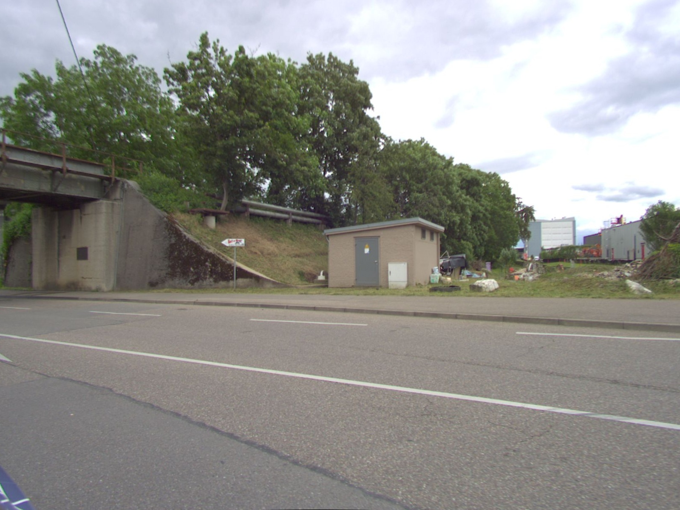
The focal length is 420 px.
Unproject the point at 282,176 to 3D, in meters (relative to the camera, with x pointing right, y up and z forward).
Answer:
(-3.42, 4.54, 25.12)

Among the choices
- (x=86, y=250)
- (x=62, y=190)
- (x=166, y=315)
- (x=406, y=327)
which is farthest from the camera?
(x=86, y=250)

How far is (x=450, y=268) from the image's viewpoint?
117 ft

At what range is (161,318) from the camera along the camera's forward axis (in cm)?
1206

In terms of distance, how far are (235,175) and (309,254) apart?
7.18 metres

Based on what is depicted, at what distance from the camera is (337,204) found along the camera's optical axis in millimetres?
35754

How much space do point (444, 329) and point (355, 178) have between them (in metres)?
28.2

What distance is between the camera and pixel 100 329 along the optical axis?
9963mm

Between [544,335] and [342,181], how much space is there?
28593 mm

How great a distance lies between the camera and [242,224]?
25.8m

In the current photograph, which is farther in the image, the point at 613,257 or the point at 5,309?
the point at 613,257

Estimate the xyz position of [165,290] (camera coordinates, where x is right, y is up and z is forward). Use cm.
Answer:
(-815, -161, 1943)

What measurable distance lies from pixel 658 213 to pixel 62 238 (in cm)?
5187

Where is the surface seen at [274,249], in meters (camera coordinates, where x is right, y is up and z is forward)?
(-3.84, 0.33, 24.66)

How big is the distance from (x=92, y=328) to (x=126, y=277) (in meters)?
11.0

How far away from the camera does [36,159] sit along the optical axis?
716 inches

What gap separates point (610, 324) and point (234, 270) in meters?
14.3

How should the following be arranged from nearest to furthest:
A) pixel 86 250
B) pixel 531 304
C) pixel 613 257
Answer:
pixel 531 304 < pixel 86 250 < pixel 613 257

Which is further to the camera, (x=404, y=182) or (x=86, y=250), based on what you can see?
(x=404, y=182)

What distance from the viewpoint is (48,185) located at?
61.2 feet

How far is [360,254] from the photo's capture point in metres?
20.2

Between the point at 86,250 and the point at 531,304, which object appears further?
the point at 86,250

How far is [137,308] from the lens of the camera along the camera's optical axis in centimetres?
1550
